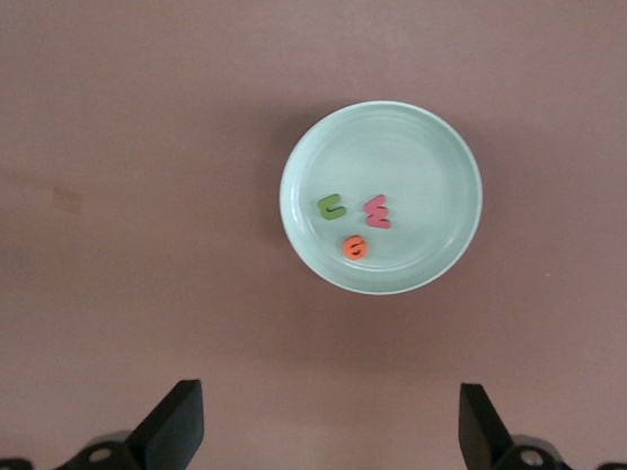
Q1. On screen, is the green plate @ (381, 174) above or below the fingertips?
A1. above

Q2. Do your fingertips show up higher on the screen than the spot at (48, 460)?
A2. yes

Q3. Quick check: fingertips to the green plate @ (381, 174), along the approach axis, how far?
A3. ~29.1cm

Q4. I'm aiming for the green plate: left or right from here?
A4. right

